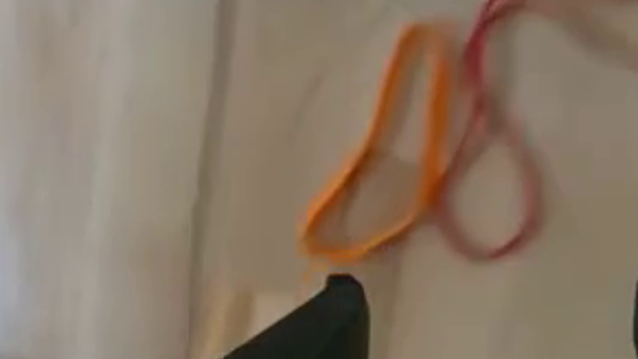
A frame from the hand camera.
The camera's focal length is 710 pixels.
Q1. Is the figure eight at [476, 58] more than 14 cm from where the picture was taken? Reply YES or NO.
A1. YES

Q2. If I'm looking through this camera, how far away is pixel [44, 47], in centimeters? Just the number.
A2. 25.2

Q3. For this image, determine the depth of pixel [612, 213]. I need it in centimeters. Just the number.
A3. 19.2

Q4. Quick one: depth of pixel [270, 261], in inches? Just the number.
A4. 9.2

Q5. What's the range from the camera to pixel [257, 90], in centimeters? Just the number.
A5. 22.7

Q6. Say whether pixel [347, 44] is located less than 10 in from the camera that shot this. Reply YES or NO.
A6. YES

